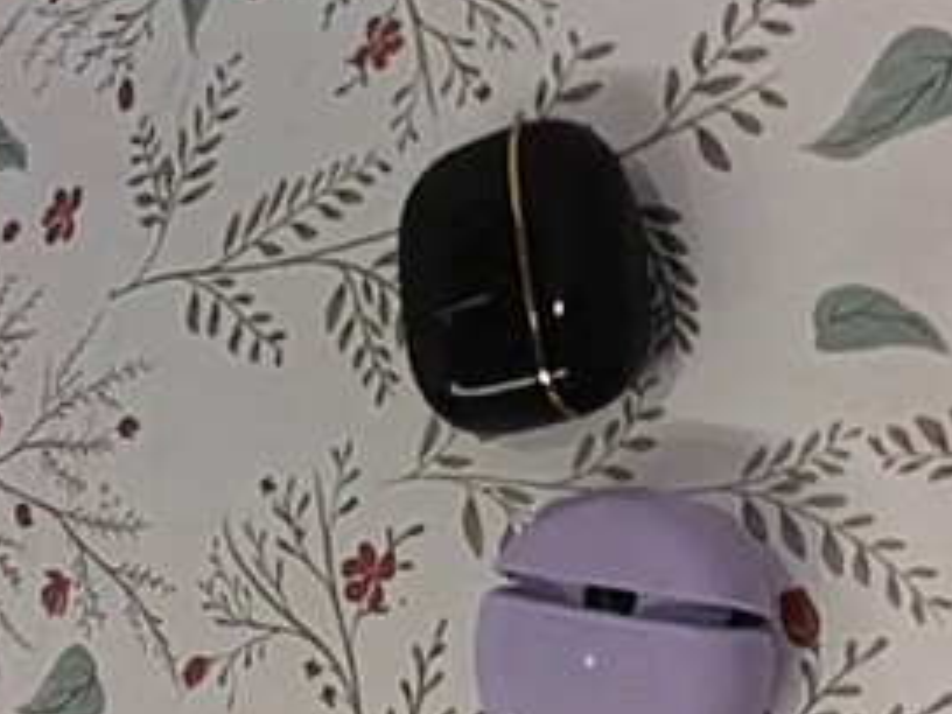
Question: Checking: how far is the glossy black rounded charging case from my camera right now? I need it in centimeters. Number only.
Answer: 19.7

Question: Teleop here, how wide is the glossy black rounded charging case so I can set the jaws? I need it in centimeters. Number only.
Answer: 4.2

